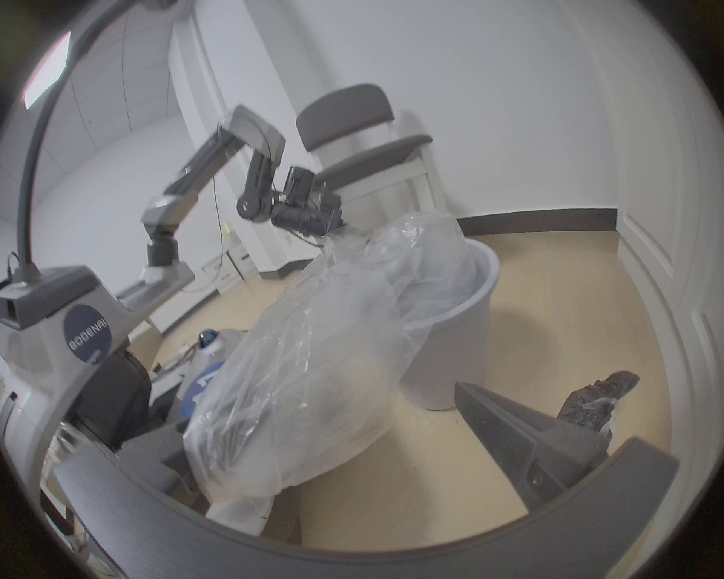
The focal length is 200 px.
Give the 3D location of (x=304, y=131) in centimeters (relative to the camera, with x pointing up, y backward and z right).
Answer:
(65.1, -64.2, -23.7)

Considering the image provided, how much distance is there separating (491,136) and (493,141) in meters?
0.02

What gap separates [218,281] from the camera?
2.37 meters

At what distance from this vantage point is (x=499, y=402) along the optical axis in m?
0.06

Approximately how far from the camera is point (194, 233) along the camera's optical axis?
2113 millimetres

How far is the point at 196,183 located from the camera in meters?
0.28

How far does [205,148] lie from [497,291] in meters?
0.78

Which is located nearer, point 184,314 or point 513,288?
point 513,288

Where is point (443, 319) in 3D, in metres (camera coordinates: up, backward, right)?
(-0.025, -0.168, 0.074)

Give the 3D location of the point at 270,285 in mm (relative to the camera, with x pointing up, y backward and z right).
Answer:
(42, -1531, -761)

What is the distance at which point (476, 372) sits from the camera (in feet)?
0.84

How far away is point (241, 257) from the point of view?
2477 mm

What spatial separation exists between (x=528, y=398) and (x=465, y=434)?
0.13 m

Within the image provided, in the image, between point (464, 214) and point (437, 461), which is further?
point (464, 214)

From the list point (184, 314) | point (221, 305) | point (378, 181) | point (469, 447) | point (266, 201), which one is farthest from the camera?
point (184, 314)

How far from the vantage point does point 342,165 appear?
40.7 centimetres

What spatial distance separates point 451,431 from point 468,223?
0.85 meters

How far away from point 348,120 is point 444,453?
1017 mm

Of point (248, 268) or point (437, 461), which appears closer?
point (437, 461)

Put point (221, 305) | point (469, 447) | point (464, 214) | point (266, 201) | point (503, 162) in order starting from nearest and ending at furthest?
1. point (469, 447)
2. point (266, 201)
3. point (503, 162)
4. point (464, 214)
5. point (221, 305)

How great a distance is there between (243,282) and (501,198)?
2710mm

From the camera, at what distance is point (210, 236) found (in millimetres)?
2232

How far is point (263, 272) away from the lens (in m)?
1.74
